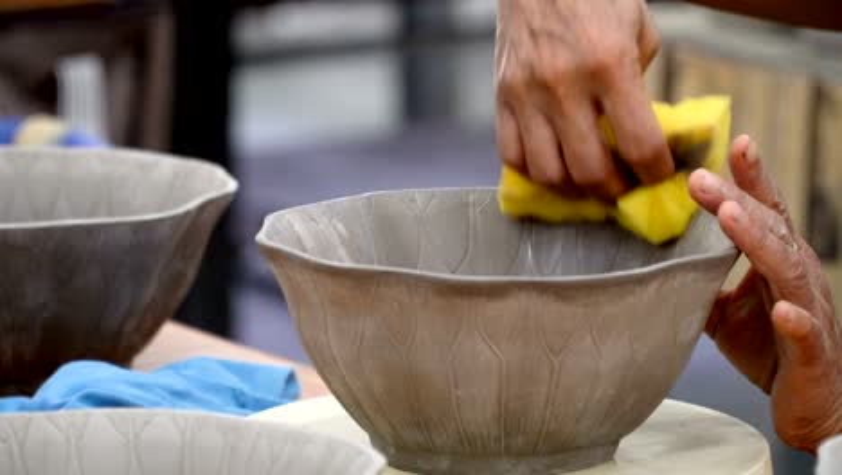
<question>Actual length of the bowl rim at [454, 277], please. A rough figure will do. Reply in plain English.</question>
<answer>In the real world, the longest dimension of the bowl rim at [454, 277] is about 23 cm.</answer>
